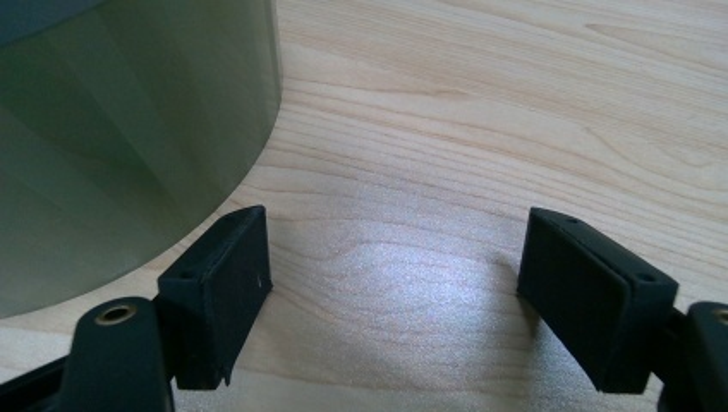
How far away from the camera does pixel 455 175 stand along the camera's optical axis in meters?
0.122

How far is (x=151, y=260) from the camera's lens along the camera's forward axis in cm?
10.2

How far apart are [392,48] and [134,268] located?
0.398ft

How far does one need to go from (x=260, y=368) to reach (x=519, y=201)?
0.089 metres

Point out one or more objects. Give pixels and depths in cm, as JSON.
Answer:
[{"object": "bucket wall", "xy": [129, 129], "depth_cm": 7.3}]

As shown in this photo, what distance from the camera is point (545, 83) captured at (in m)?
0.143

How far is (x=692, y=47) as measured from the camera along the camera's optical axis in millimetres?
153

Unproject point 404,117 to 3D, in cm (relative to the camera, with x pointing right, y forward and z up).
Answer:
(1.5, 13.4, 3.2)

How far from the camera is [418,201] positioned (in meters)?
0.117

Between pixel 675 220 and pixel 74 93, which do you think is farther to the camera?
pixel 675 220

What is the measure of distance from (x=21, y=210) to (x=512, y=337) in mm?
112

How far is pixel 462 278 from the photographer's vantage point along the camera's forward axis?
105 mm

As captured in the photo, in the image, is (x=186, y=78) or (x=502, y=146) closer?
(x=186, y=78)

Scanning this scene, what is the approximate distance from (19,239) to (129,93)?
0.127ft

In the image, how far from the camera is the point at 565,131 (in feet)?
0.430

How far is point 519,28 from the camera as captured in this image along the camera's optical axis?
0.519 feet

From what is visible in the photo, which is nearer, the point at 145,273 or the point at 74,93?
the point at 74,93

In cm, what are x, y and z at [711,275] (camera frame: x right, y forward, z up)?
(10.0, 10.6, -2.0)
